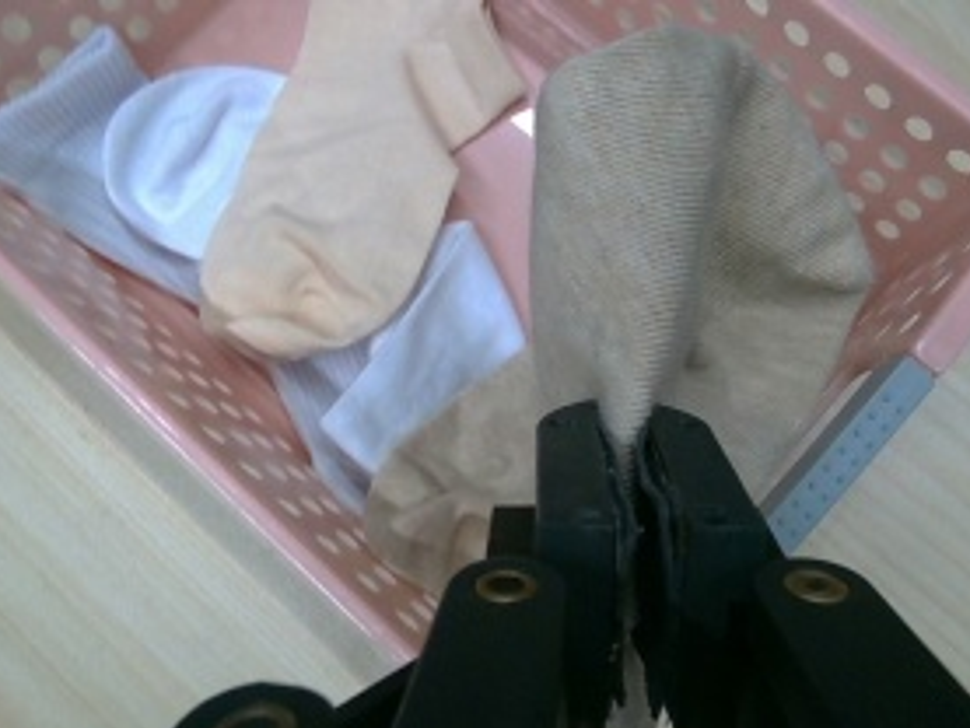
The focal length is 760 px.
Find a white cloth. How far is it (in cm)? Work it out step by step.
Pixel: (187, 124)
Edges: (140, 228), (212, 68)
Span in the image = √((212 − 140)² + (228 − 68)²) = 175 px
Physical span ≈ 6.8 cm
Depth = focal length × physical span ÷ span in the image = 760 × 6.8 ÷ 175 = 29.5 cm
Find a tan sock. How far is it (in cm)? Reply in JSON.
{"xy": [404, 78], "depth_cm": 28.7}
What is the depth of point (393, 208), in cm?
26.7
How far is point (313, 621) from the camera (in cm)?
27.2
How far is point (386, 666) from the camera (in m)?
0.269
